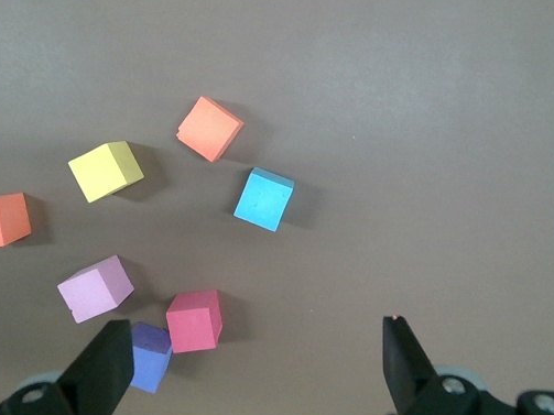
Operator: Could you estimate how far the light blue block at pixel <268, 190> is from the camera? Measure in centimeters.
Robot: 54.2 centimeters.
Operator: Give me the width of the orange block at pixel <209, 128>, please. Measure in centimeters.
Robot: 6.2 centimeters.
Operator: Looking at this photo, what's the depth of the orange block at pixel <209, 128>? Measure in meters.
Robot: 0.534 meters.
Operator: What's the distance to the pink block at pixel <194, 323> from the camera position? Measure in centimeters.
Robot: 56.6 centimeters.
